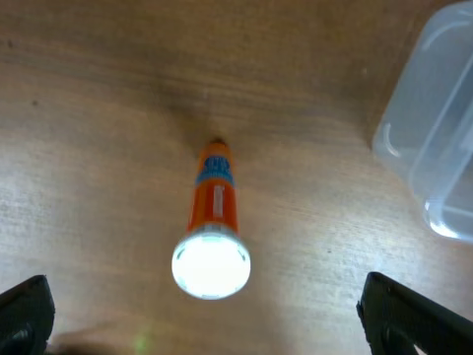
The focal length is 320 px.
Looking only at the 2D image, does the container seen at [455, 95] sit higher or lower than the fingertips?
Higher.
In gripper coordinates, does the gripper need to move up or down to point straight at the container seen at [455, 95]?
up
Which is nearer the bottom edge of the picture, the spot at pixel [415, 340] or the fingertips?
The spot at pixel [415, 340].
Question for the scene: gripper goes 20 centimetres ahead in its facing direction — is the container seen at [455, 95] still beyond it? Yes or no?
No.
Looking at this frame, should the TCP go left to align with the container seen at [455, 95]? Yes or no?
No.
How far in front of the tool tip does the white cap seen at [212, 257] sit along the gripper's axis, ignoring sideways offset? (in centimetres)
4
